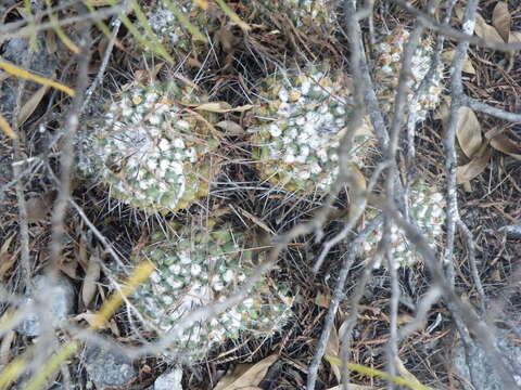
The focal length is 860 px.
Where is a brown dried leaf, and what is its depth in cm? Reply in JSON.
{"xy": [91, 278], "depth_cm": 59.7}
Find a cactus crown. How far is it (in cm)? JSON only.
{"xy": [206, 284], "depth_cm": 55.0}
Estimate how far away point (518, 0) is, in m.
0.638
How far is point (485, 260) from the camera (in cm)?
63.5
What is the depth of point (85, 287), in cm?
59.8
